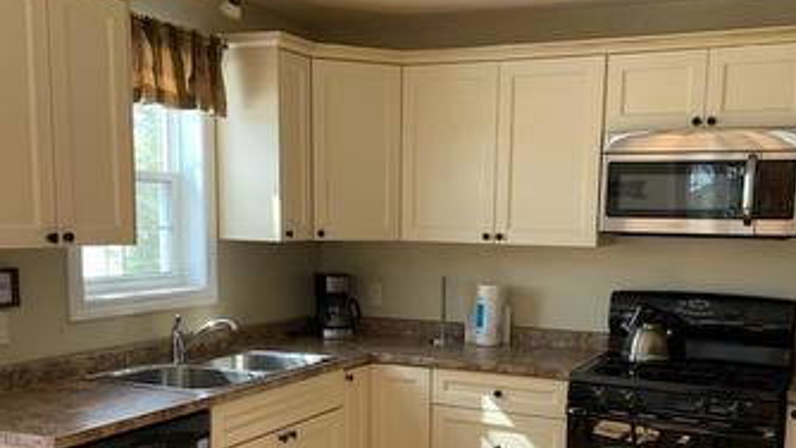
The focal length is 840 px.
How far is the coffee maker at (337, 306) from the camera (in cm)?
417.6
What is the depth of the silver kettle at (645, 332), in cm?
354.8
